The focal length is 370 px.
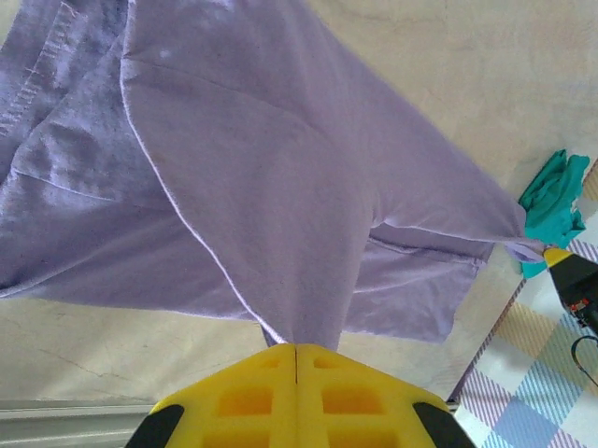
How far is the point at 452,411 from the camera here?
2.676 ft

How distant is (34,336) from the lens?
0.801 ft

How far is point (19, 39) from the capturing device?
0.185 metres

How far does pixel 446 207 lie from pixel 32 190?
1.275 ft

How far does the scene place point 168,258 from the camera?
27.5 centimetres

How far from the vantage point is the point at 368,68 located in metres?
0.316

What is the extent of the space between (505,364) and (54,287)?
2.824 ft

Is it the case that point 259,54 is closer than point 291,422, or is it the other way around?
point 291,422

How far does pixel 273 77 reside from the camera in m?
0.255

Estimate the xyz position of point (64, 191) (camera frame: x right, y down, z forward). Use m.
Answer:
(-0.140, -0.020, 0.222)

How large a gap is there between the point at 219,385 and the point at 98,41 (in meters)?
0.212

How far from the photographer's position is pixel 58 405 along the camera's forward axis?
0.274 meters

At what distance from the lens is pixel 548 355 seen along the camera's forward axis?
738mm

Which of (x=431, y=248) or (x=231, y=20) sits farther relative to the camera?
(x=431, y=248)

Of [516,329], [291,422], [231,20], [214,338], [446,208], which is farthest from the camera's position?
[516,329]

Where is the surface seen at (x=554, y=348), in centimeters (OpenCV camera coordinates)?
(52.8, 25.0, 73.4)

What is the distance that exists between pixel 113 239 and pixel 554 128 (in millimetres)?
636
